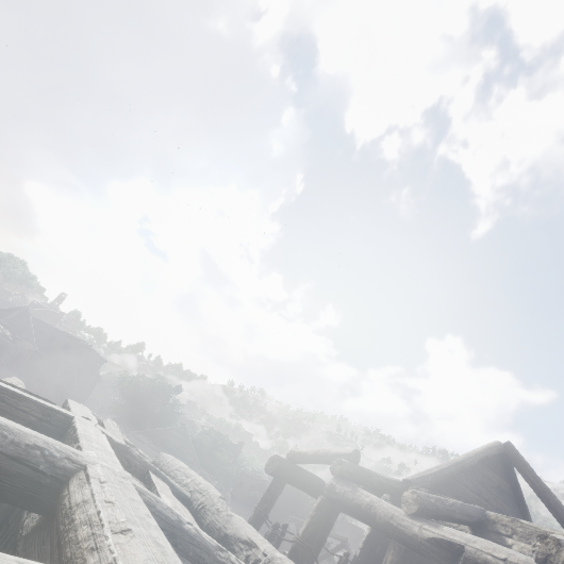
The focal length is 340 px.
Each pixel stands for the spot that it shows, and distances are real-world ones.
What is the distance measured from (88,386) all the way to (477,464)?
5409 centimetres

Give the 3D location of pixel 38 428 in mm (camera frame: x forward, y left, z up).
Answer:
(4318, 3127, -1911)

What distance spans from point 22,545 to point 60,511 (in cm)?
51

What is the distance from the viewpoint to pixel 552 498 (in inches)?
414

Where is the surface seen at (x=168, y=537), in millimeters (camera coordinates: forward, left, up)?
(2789, 968, -2205)

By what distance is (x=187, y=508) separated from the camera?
4.88 metres

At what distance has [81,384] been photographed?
48.9 m

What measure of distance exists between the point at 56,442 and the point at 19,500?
41 centimetres

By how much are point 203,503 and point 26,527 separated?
273cm

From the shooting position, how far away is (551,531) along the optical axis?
19.9 feet

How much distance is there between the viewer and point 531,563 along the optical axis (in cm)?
438

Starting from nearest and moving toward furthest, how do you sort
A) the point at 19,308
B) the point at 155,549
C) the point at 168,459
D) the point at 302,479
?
the point at 155,549, the point at 168,459, the point at 302,479, the point at 19,308

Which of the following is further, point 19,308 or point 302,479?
point 19,308

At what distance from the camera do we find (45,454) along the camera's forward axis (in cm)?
237

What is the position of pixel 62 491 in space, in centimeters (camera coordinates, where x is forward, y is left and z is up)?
(229, 152, -146)

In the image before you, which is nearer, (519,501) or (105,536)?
(105,536)

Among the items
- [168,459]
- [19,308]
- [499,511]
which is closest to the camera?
[168,459]

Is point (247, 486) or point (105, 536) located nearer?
point (105, 536)

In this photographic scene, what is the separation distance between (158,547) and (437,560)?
19.0ft

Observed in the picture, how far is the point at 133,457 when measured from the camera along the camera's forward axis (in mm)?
4673

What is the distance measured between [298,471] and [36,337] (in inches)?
1806

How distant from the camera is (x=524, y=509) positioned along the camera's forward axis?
1188cm

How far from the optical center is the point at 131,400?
50.3 m
